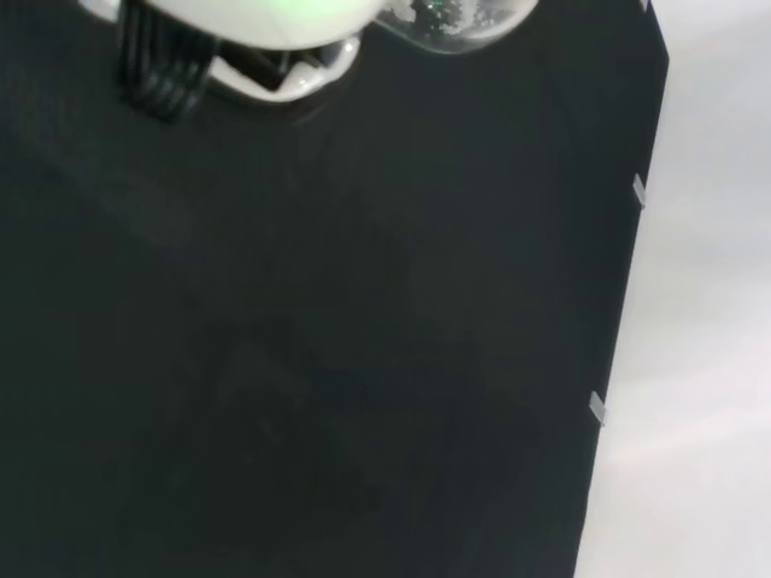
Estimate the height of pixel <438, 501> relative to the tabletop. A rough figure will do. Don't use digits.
zero centimetres
